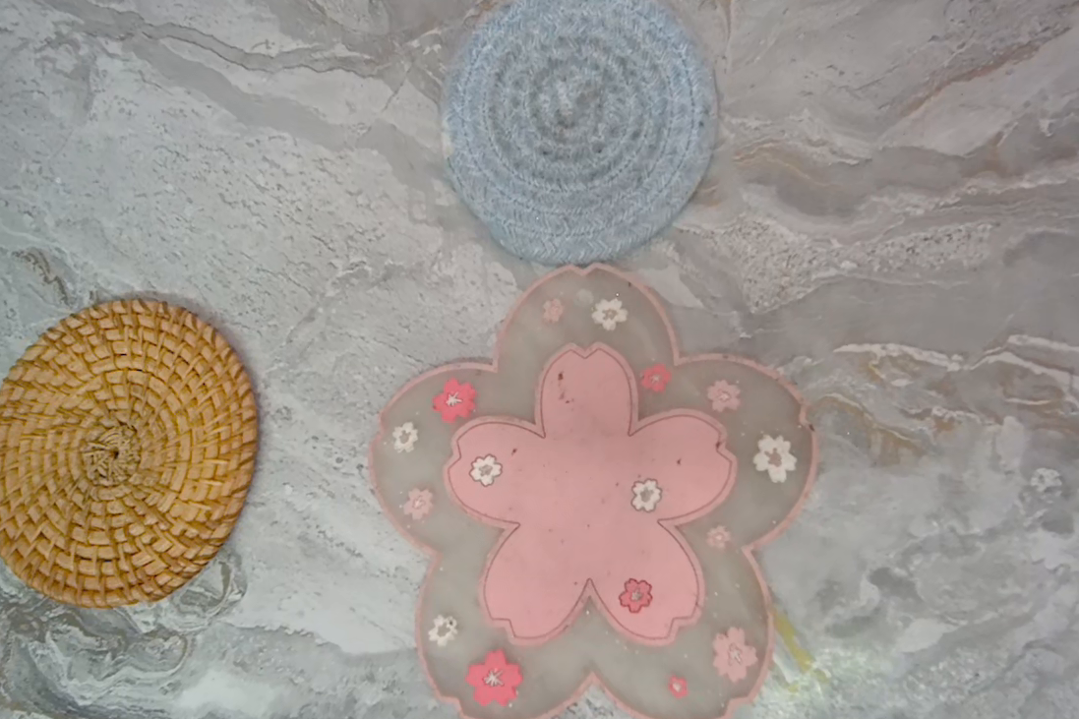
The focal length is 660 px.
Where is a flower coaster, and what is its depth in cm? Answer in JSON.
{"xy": [590, 472], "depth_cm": 23.2}
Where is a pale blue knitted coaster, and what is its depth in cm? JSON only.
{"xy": [577, 87], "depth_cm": 25.6}
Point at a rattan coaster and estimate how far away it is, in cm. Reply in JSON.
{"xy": [119, 440], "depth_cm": 24.5}
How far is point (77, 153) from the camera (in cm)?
27.1
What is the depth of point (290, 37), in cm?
27.2
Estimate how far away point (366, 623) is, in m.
0.23
